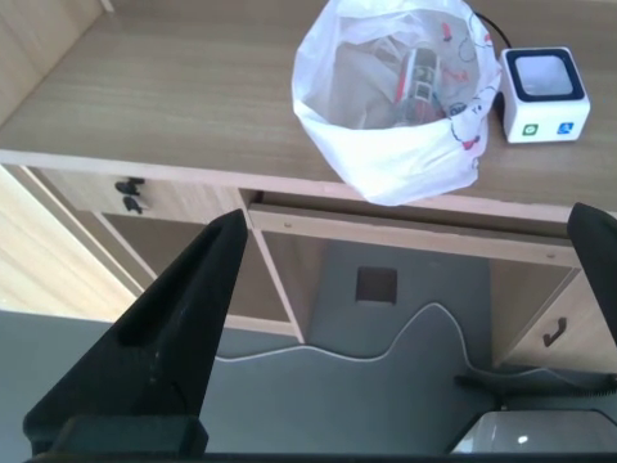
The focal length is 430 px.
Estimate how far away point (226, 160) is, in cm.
49.7
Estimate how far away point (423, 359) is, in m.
1.035
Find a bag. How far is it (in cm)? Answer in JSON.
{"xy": [392, 104], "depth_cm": 51.9}
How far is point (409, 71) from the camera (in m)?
0.516
